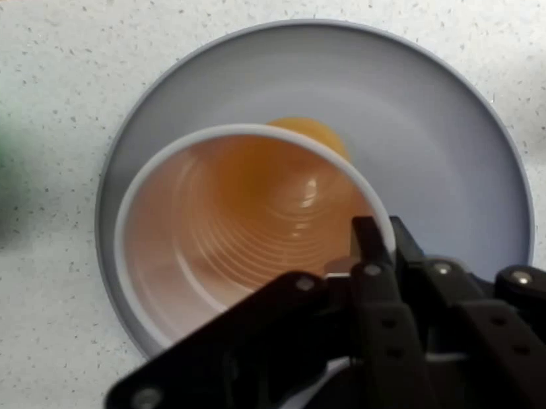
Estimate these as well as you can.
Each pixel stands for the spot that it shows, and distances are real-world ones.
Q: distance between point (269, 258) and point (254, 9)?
About 14.7 cm.

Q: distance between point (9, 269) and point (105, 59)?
About 16.1 cm.

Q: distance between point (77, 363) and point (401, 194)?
About 25.6 cm.

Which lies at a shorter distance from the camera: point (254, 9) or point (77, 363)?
Point (254, 9), by the look of it.

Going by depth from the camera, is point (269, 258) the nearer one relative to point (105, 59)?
yes

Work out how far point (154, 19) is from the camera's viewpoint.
I'd estimate 28.6 cm.

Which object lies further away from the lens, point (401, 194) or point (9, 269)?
point (9, 269)

